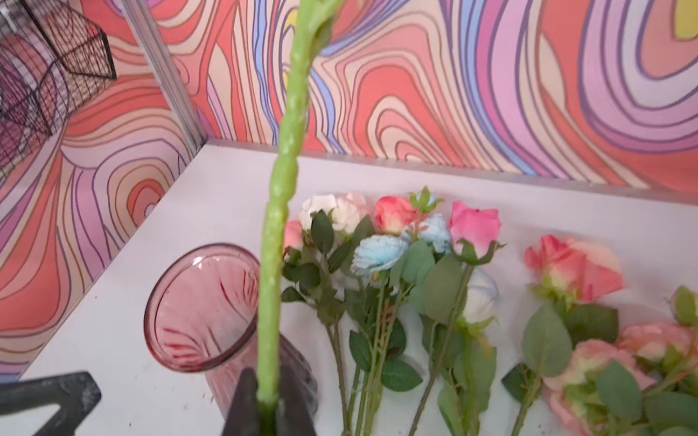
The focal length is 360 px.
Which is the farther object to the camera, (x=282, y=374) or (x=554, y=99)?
(x=554, y=99)

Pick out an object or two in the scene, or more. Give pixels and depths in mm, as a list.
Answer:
- pink vase [201,316]: 305 mm

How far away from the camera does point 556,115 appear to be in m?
0.55

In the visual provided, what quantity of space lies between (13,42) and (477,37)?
63.7cm

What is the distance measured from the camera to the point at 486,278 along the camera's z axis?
44.7 centimetres

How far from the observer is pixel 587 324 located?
448 millimetres

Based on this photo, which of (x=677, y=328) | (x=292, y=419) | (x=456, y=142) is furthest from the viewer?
(x=456, y=142)

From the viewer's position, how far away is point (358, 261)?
452 mm

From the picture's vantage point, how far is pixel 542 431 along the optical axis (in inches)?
15.94

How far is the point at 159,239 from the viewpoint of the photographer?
0.60 meters

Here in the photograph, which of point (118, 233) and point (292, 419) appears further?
point (118, 233)

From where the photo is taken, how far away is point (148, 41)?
2.014ft

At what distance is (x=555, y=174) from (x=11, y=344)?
0.88 metres

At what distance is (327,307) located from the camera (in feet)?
1.47

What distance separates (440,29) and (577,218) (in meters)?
0.28

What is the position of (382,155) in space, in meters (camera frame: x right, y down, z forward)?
(0.052, -0.108, 0.680)

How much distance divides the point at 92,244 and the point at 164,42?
400 mm

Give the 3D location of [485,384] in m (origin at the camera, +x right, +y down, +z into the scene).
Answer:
(0.123, 0.148, 0.411)
